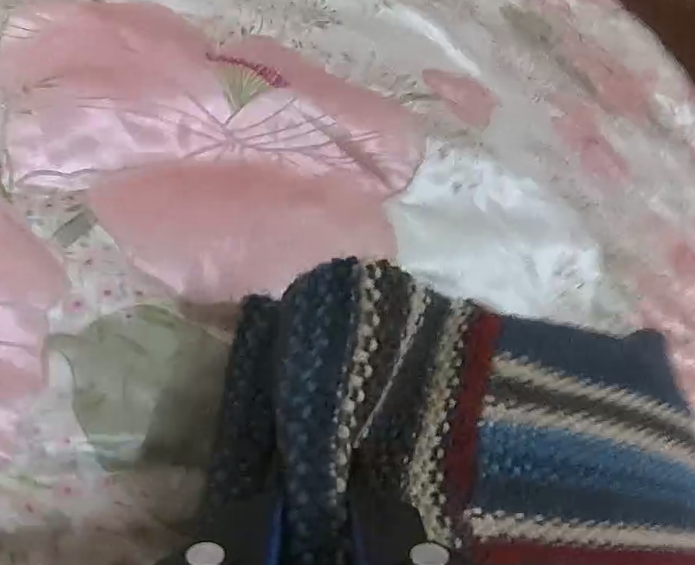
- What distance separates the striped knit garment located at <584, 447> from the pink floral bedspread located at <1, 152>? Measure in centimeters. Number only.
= 22.4
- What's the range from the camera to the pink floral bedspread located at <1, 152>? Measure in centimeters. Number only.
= 12.8
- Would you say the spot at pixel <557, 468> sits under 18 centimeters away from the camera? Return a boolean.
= true
